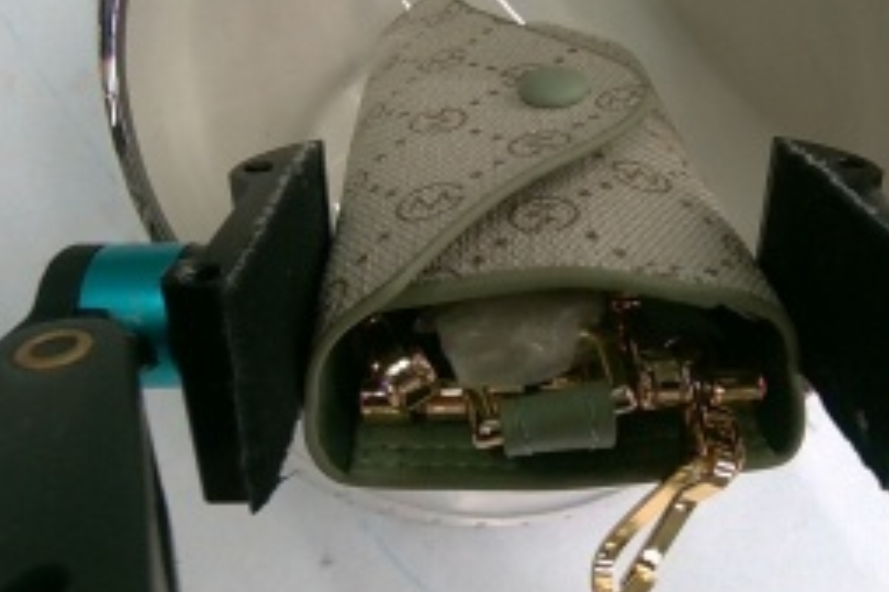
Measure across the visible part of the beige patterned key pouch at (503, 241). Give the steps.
True size ≈ 4.8 cm
Opposite edges: (337, 241), (740, 241)
Size in pixels = 740 − 337 = 403 px
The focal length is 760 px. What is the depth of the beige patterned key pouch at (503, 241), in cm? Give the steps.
Depth = focal length × true size ÷ size in pixels = 760 × 4.8 ÷ 403 = 9.1 cm
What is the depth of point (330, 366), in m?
0.088
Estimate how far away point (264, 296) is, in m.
0.078
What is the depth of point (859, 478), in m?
0.209
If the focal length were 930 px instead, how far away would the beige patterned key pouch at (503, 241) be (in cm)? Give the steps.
Depth = focal length × true size ÷ size in pixels = 930 × 4.8 ÷ 403 = 11.1 cm
